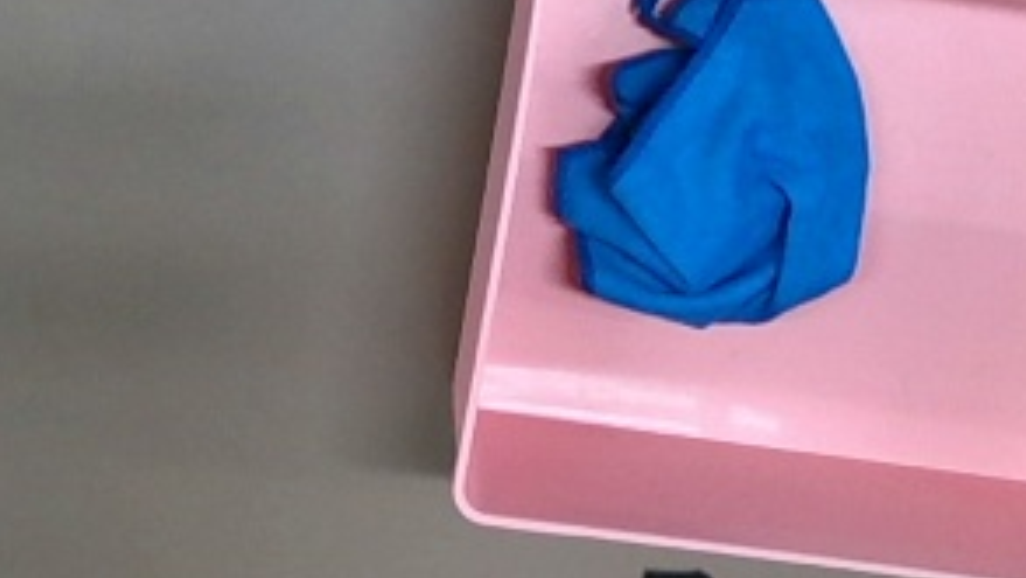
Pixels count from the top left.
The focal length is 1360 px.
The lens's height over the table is 59.9 centimeters.
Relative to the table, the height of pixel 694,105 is 4.0 centimeters.
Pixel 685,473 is 3.6 centimeters above the table.
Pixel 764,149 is 4.2 centimeters above the table.
